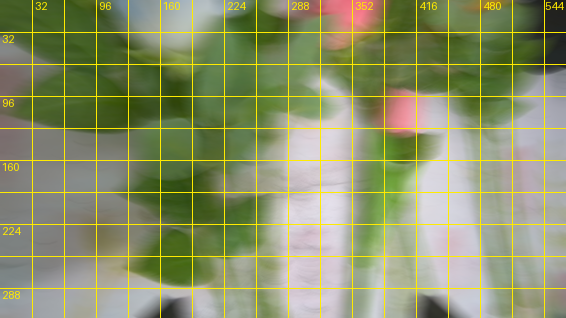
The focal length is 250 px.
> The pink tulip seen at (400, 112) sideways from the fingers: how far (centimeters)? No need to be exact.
Looks like 9 centimeters to the right.
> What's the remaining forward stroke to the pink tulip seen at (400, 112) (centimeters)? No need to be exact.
Looks like 16 centimeters.
